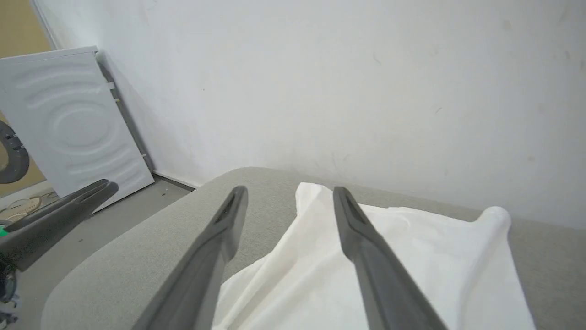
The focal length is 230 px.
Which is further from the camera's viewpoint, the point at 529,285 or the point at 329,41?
the point at 329,41

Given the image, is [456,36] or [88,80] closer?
[456,36]

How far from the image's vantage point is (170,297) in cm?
5.7

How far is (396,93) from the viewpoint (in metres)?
0.459

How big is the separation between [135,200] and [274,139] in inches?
49.23

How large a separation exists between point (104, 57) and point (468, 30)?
172.2cm

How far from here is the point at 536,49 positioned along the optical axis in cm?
31.0

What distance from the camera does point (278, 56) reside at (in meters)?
0.583

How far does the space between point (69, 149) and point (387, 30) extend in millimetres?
1708

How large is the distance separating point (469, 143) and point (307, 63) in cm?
38.4

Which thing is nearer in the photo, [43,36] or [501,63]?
[501,63]

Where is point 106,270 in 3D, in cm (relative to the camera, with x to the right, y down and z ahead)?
(-27.9, 16.0, 33.0)

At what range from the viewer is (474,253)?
25.6 centimetres

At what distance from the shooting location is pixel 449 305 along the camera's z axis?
8.04 inches

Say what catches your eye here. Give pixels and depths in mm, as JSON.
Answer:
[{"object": "white ribbed panel", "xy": [68, 123], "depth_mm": 1250}, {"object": "shirt", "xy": [412, 257], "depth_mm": 264}]

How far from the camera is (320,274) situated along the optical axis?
26.0 centimetres

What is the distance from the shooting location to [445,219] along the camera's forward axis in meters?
0.315

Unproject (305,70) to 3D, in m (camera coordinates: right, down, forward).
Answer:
(0.034, -0.230, 0.557)
